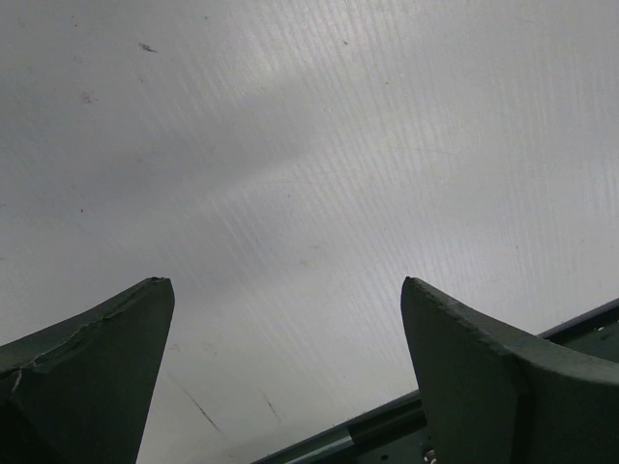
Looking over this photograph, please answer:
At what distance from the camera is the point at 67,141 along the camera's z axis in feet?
0.617

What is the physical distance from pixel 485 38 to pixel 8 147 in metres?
0.230

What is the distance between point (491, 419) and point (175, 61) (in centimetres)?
17.8

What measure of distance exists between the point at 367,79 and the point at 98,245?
15.9 cm

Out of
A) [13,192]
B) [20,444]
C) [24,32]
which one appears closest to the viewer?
[20,444]

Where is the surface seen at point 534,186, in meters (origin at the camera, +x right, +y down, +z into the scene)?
(0.129, -0.026, 0.248)

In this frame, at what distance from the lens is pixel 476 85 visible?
215 millimetres

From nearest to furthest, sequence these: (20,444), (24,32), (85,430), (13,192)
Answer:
(20,444), (85,430), (24,32), (13,192)

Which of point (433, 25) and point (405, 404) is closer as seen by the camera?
point (433, 25)

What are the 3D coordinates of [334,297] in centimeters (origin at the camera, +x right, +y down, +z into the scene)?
(1.4, 3.9, 25.5)

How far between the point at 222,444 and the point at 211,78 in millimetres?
244

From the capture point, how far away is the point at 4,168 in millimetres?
187

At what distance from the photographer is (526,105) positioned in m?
0.225

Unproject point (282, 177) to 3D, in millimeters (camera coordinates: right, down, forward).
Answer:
(-14, -28, 216)

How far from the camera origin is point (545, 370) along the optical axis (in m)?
0.070

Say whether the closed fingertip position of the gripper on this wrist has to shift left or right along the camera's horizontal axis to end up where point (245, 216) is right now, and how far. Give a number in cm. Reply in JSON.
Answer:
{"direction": "left", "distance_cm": 2.5}

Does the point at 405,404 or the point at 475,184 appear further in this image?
the point at 405,404

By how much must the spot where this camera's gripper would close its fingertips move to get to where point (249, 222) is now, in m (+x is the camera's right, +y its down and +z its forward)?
(-0.024, -0.025, 0.074)

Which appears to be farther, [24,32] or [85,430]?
[24,32]

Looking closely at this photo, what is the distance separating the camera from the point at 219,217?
21.9cm

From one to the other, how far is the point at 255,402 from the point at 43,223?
0.567 feet

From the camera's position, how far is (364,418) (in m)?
0.307

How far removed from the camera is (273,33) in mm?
186

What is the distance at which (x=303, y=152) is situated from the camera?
0.697 ft

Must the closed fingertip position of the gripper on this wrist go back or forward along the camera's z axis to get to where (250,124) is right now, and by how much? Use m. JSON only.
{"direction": "forward", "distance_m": 0.052}

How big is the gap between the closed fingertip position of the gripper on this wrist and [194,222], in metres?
0.089

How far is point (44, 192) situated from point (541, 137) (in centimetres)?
26.0
